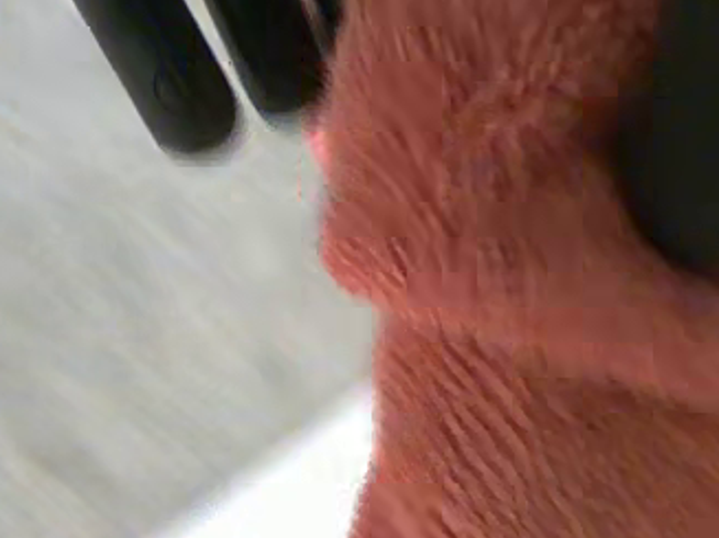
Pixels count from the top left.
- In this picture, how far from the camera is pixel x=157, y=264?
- It's 74.4 cm away.
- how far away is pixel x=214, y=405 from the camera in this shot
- 76.2 cm.
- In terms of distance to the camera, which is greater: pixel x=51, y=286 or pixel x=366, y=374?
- I think pixel x=366, y=374.
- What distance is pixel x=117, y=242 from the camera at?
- 73.1 cm from the camera.
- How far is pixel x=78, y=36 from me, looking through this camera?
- About 72.2 cm.
